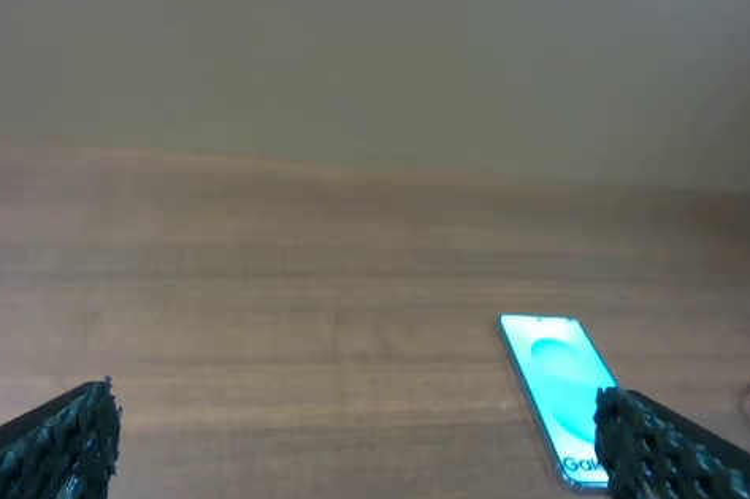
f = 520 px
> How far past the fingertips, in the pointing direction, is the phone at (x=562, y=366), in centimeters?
The phone at (x=562, y=366) is 21.9 cm ahead.
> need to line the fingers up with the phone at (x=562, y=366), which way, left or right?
The phone at (x=562, y=366)? right.
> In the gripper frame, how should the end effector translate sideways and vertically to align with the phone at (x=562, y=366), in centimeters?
Shift 14.1 cm to the right and 17.9 cm down.
